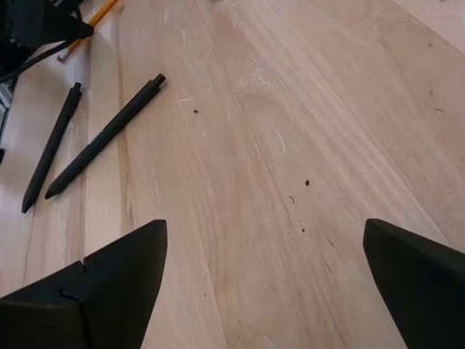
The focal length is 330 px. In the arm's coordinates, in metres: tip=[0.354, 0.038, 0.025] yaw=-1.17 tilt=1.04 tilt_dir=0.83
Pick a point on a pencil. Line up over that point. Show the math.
Pencil: at (102, 11)
Spot straight below the gripper: (309, 259)
Error right in the picture ≈ -0.226 m
Error up in the picture ≈ 0.350 m
Picture right, in the arm's axes = (cos(yaw), sin(yaw)) = (cos(-1.17), sin(-1.17)) = (0.390, -0.921)
Picture up, in the arm's axes = (-sin(yaw), cos(yaw)) = (0.921, 0.390)
Move = error right × picture right + error up × picture up = -0.226 × (0.390, -0.921) + 0.350 × (0.921, 0.390) = (0.234, 0.345) m
Target = tip + move = (0.354, 0.038) + (0.234, 0.345) = (0.588, 0.383) m
Length of the move = √(0.234² + 0.345²) = 0.417 m
Lined up before moving (within 0.02 m)? 0.417 ≥ 0.02, so no
